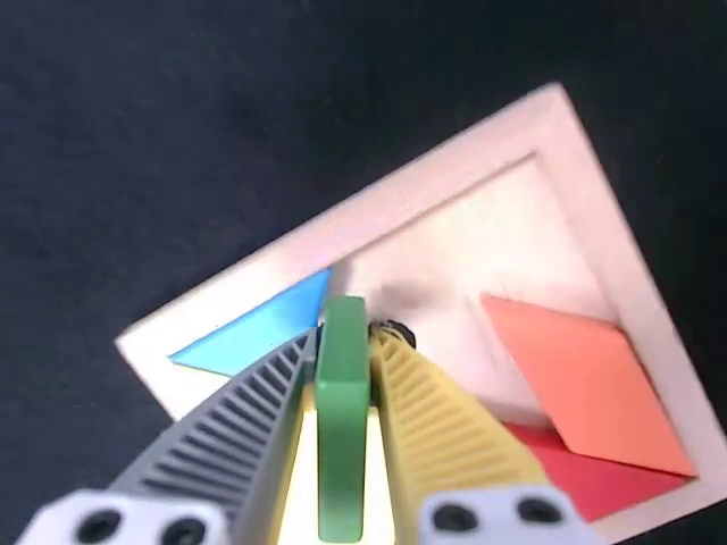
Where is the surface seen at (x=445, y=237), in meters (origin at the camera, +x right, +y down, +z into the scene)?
(0.021, -0.006, 0.117)

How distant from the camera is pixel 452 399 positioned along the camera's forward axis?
101mm

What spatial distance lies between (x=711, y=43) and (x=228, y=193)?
0.342 ft

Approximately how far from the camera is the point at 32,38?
109mm

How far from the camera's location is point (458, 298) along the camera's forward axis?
12.2 cm

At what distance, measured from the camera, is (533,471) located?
0.083 meters

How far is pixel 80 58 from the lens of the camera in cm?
11.0

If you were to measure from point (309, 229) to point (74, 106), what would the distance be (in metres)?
0.058

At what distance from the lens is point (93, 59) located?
110 mm

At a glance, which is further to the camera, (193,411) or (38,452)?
(38,452)

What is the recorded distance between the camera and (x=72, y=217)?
0.121 meters

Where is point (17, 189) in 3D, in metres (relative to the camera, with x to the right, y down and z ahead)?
(-0.077, -0.018, 0.120)

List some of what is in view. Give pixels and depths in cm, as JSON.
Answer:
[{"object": "tray", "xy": [432, 183], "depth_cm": 11.2}, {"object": "blue triangle", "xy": [252, 332], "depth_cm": 12.4}]

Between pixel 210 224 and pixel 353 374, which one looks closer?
pixel 353 374

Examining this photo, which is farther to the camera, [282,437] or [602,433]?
[602,433]

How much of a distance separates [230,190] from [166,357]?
0.044 meters

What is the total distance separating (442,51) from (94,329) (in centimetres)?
10.4

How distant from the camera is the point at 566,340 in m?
0.121
